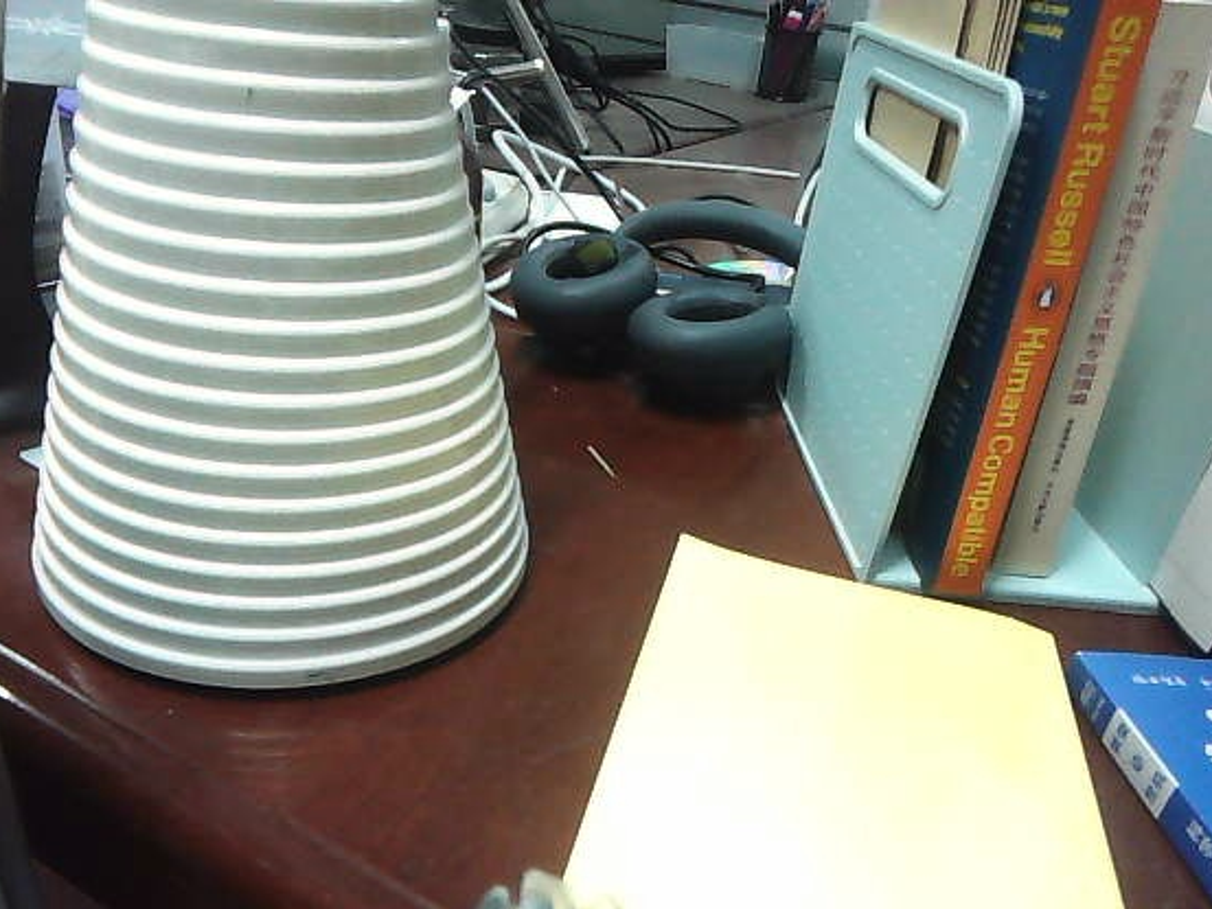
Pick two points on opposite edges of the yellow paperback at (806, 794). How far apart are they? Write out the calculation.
Actual size ≈ 14.5 cm
Edges: (592, 794), (1094, 794)
Size in pixels = 1094 - 592 = 502 px
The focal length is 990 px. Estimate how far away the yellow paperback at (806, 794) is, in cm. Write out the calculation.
Distance = focal length * actual size / size in pixels = 990 * 14.5 / 502 = 28.6 cm
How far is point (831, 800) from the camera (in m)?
0.27
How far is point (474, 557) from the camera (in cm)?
32.4
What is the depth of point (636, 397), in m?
0.53
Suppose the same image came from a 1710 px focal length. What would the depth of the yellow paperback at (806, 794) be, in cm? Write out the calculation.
Distance = focal length * actual size / size in pixels = 1710 * 14.5 / 502 = 49.4 cm
